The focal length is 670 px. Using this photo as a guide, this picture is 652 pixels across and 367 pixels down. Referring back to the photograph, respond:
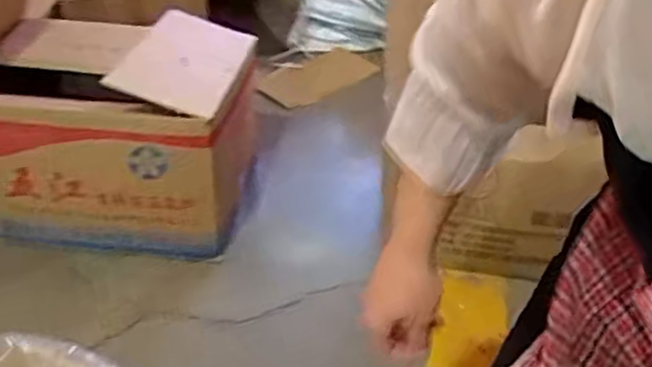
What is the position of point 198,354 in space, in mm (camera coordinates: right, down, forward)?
(-238, 320, 1310)

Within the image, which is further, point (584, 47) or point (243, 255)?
point (243, 255)

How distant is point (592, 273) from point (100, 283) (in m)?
1.074

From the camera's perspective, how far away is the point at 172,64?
1358 mm

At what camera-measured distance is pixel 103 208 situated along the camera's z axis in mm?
1362

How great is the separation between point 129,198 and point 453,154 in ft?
3.223

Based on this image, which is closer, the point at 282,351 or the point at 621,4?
the point at 621,4

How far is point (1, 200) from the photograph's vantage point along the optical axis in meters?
1.376

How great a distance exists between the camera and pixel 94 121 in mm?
1271

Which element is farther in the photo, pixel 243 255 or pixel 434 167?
pixel 243 255

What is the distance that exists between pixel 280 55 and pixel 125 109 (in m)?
0.947

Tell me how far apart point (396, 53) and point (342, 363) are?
0.624 meters

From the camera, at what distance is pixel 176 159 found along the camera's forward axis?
51.62 inches

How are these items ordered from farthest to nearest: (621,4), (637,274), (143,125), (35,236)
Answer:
1. (35,236)
2. (143,125)
3. (637,274)
4. (621,4)

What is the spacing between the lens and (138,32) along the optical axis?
155.2 centimetres

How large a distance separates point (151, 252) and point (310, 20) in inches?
41.74

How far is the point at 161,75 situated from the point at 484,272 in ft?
2.572

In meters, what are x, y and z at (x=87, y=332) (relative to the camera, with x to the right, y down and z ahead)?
(-0.438, 0.272, 1.297)

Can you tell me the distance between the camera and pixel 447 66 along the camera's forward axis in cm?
43.2

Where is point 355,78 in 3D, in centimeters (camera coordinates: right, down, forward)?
(10.2, -35.8, 226.7)

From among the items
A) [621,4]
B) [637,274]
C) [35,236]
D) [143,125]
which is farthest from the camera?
[35,236]

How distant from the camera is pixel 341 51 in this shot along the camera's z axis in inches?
89.35

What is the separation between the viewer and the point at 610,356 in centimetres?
50.1
